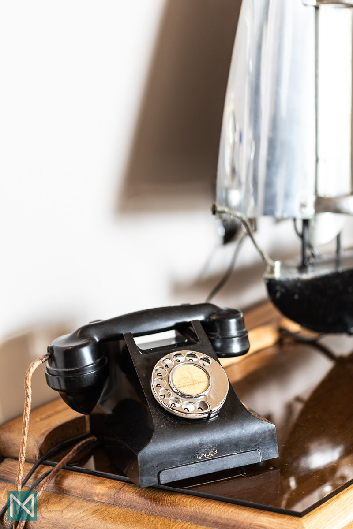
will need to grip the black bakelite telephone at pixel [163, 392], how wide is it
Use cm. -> Roughly 24.0 cm
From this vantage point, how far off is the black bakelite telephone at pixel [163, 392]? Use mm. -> Roughly 788 mm
